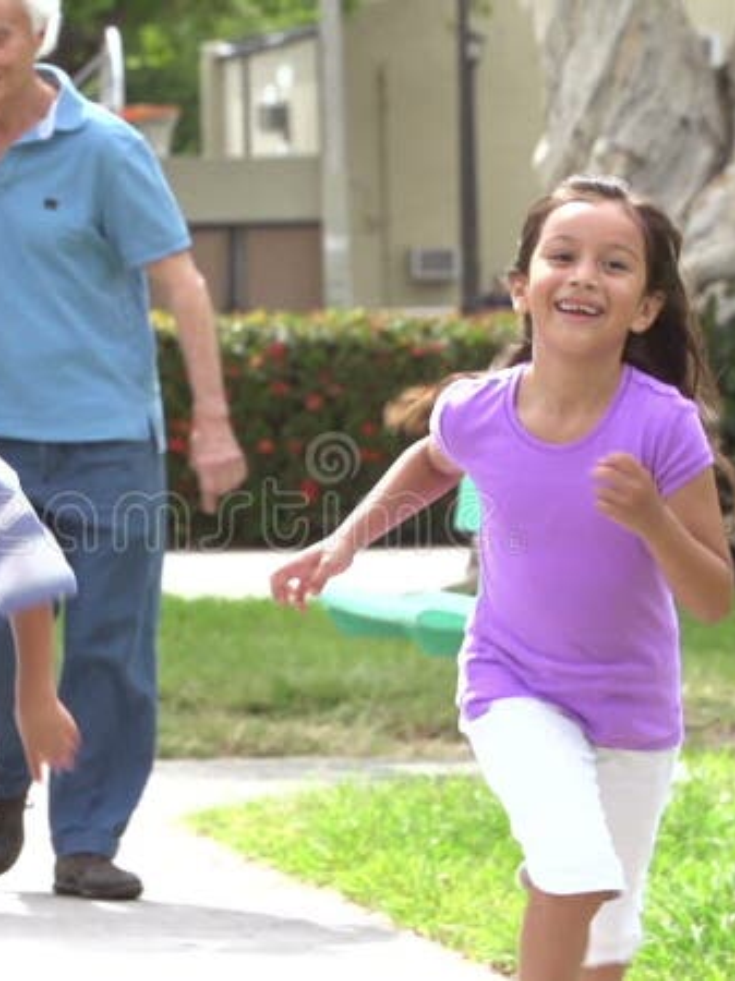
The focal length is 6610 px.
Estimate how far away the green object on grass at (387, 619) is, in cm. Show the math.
Edges: (319, 600), (465, 627)
Real size: about 35.5 cm
Apparent size = sqrt((465 - 319)^2 + (627 - 600)^2) = 148 px
Depth = focal length * real size / apparent size = 6610 * 35.5 / 148 = 1585.5 cm
